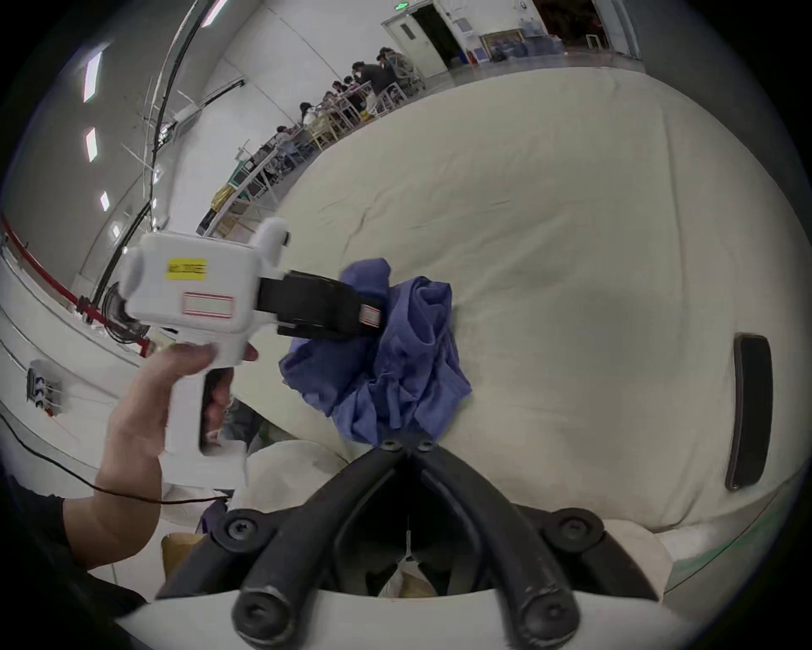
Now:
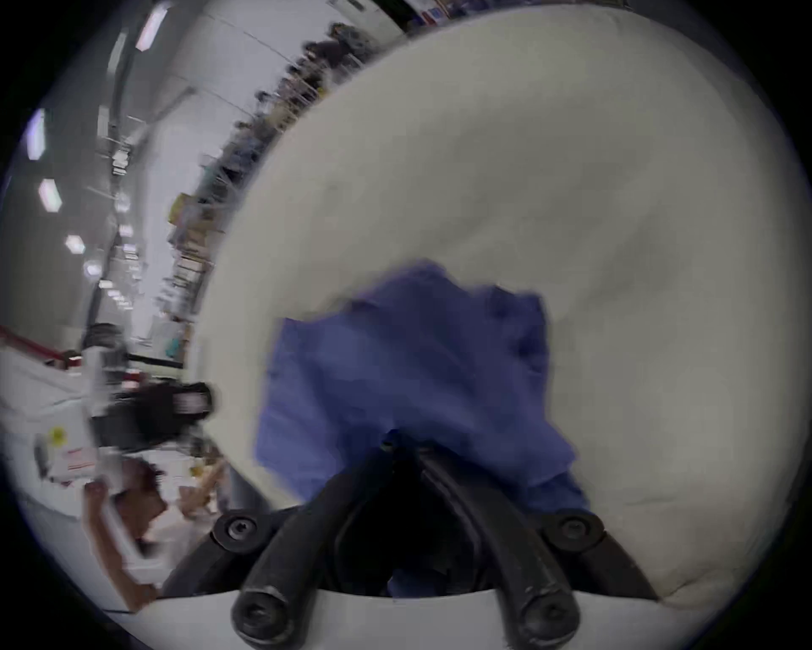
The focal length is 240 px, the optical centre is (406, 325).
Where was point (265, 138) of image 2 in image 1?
[303, 147]
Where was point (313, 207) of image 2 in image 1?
[350, 228]
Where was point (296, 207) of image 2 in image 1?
[336, 225]
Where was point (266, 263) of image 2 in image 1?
[306, 260]
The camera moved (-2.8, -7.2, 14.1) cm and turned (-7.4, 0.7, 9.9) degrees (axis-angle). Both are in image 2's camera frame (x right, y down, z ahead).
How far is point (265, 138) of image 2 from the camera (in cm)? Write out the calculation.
Match in image 1: (303, 147)
Lens distortion: too large to triangulate
Depth by eye ≈ 389.4 cm
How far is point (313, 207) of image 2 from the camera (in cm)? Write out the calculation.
Match in image 1: (350, 228)
Lens distortion: too large to triangulate
Depth by eye ≈ 32.7 cm
